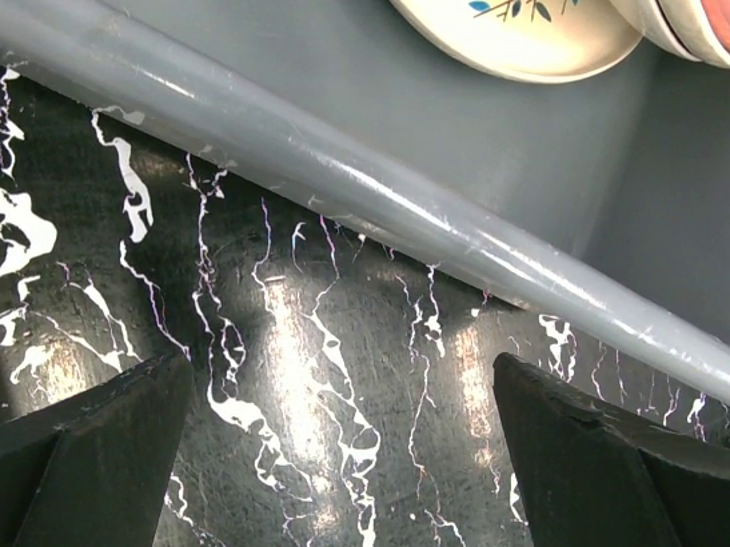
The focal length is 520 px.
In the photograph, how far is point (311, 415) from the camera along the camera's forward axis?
0.294 meters

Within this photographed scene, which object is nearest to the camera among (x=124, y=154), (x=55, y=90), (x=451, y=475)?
(x=55, y=90)

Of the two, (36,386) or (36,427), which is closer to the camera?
(36,427)

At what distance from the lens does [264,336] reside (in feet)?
0.934

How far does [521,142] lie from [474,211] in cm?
20.0

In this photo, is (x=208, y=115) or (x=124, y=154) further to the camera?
(x=124, y=154)

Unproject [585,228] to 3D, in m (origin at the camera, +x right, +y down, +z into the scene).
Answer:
(0.147, -0.030, 0.352)

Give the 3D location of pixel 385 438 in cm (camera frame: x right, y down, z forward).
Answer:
(1.2, 9.9, 31.0)

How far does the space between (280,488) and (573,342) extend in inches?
8.66

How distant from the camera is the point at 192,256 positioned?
271 millimetres

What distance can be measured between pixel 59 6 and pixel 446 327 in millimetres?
258

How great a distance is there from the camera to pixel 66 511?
7.8 cm

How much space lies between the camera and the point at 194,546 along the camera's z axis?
0.268m

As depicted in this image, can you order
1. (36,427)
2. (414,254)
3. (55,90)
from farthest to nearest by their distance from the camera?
(414,254), (55,90), (36,427)

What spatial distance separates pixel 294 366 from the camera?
29.0 cm

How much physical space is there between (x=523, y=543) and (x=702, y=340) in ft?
0.716

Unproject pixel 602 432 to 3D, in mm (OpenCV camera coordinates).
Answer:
(40, 27, 87)

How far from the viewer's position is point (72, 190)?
0.251 meters

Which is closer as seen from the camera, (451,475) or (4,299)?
(4,299)

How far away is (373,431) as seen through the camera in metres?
0.307

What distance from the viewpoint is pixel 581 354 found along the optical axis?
14.42 inches

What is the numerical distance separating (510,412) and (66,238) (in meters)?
0.223

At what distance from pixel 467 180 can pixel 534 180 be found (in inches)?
1.95
